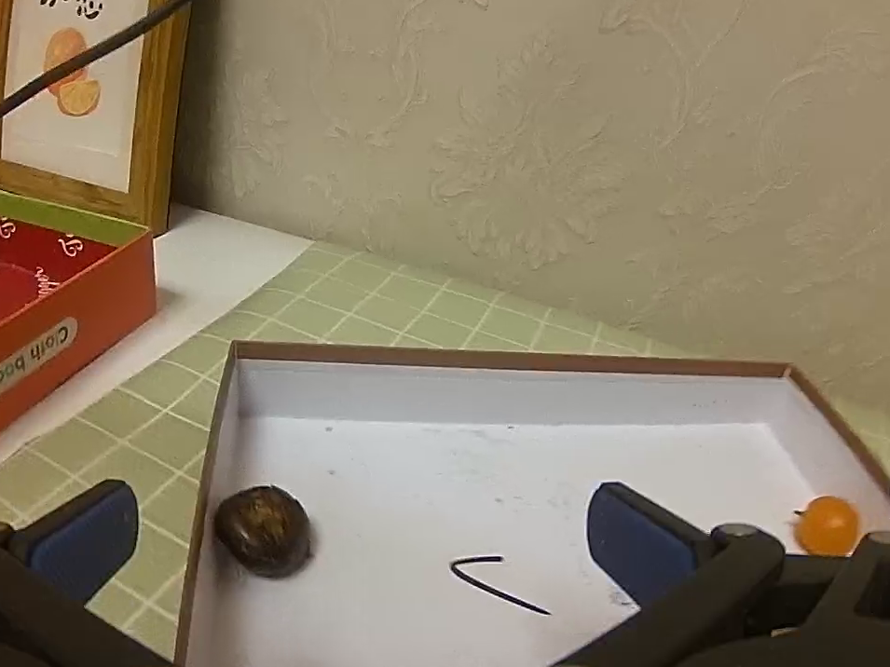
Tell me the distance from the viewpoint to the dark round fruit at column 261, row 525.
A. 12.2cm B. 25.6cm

B

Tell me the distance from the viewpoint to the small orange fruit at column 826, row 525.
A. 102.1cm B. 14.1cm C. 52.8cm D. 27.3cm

D

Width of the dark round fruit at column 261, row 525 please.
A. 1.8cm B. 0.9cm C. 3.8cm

C

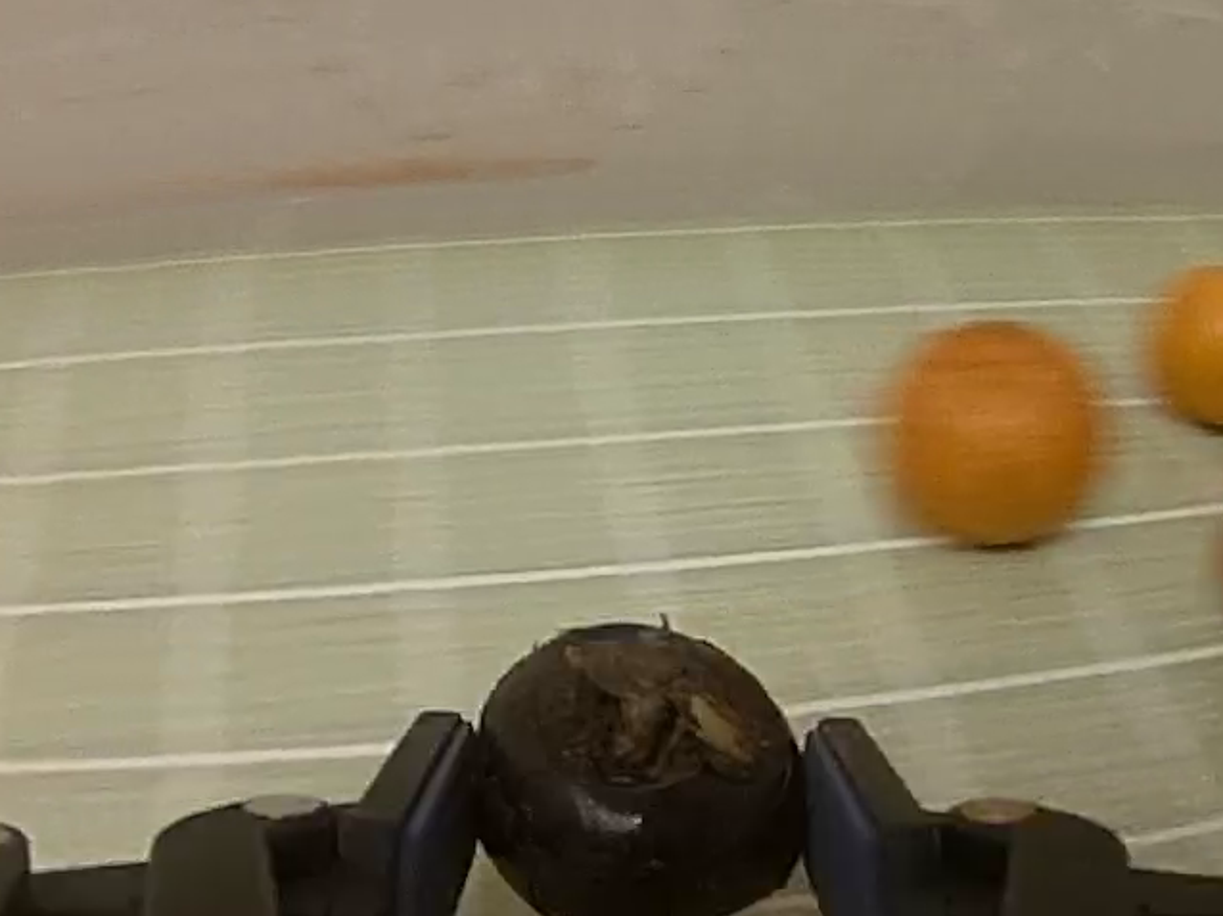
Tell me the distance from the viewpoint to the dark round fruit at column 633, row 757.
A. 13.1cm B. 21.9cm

A

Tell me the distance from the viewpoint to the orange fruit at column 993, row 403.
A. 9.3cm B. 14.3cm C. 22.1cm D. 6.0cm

C

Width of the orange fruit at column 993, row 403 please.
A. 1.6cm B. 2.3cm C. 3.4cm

C

